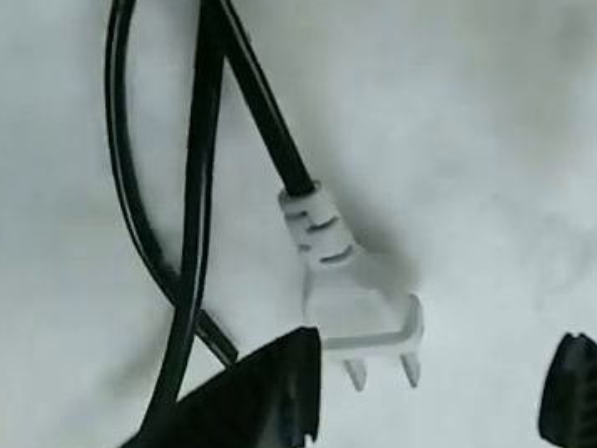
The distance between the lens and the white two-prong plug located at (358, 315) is 15 centimeters.
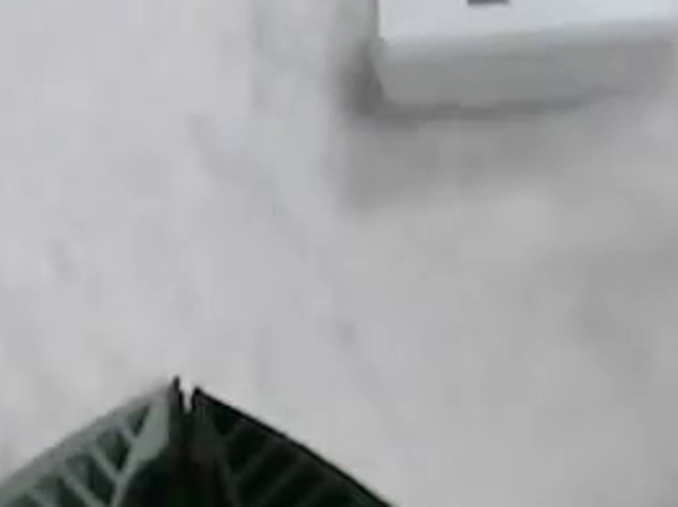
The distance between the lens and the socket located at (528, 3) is 19 centimeters.
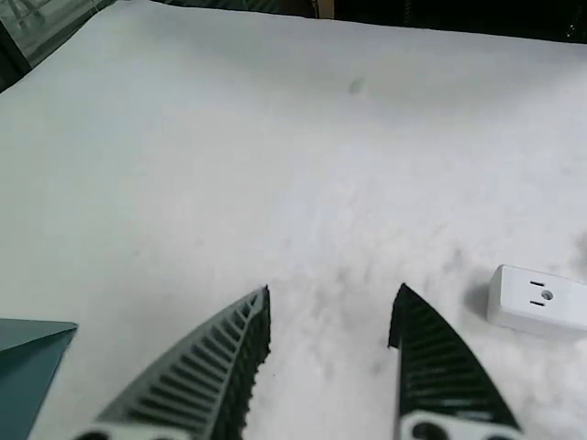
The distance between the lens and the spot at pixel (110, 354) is 24 centimeters.
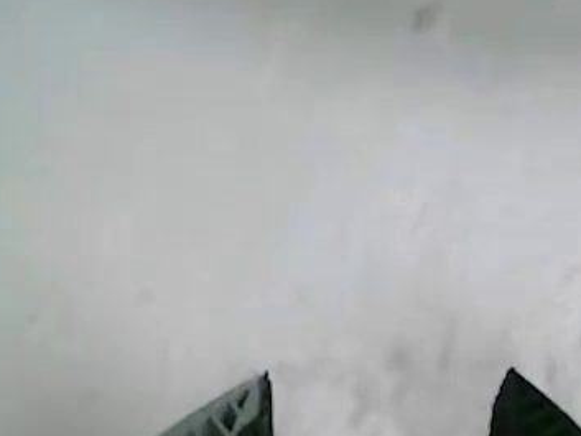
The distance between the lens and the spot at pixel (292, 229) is 30 centimeters.
